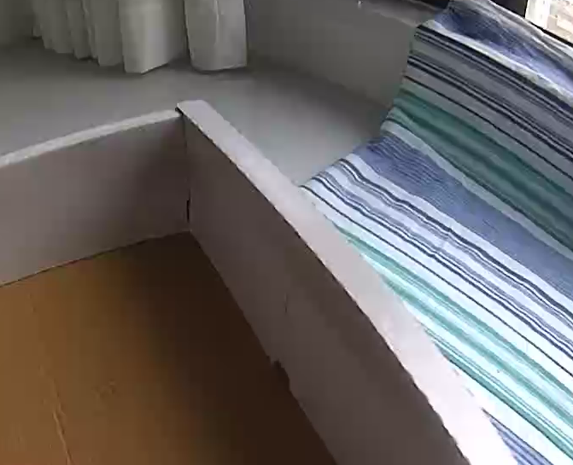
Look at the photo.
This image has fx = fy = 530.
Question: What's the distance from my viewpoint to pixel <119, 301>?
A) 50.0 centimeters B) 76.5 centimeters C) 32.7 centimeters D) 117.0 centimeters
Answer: C

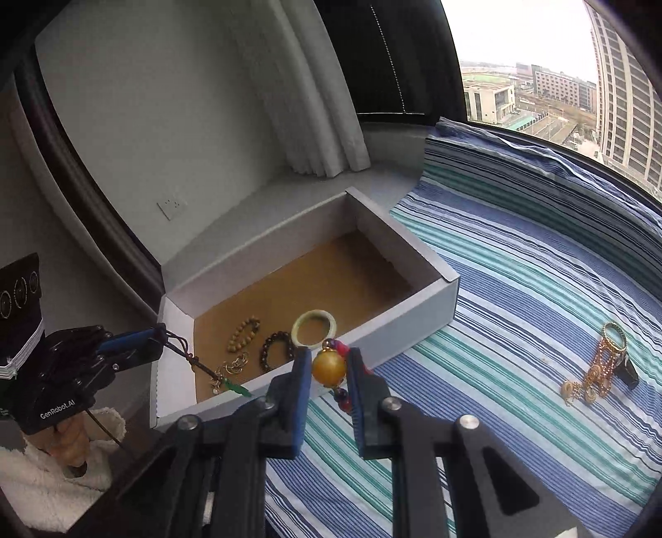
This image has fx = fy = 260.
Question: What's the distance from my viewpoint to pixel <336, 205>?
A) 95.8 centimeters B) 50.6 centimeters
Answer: B

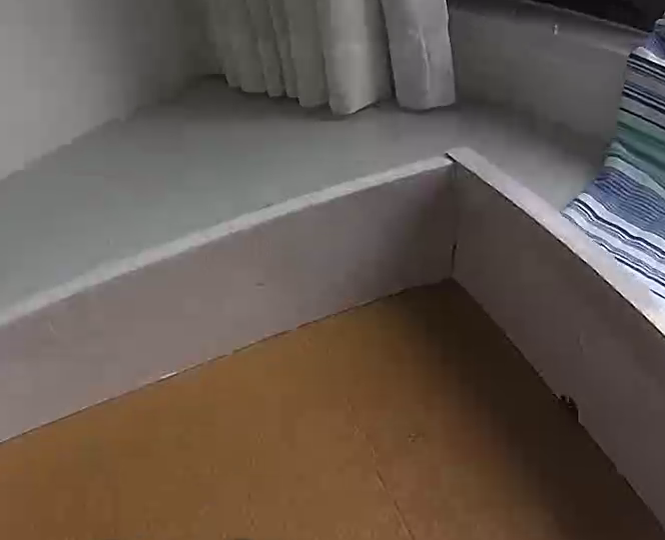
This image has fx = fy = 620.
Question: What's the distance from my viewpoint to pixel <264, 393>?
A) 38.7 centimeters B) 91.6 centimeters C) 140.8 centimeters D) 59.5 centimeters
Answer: A

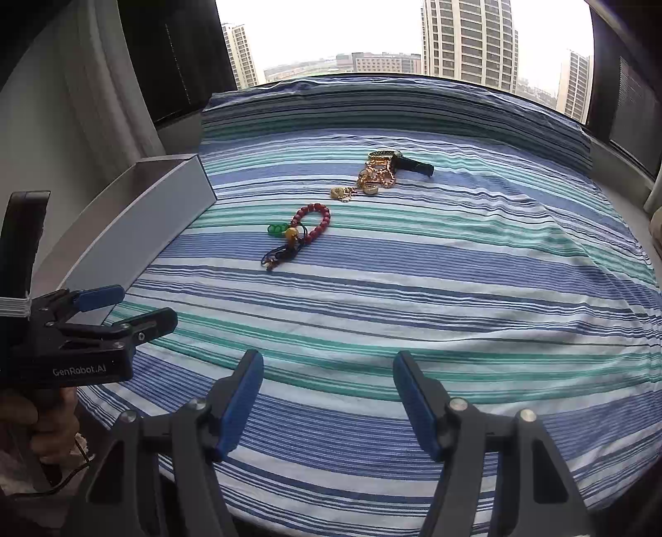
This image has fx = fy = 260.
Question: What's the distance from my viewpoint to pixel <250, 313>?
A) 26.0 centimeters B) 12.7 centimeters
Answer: A

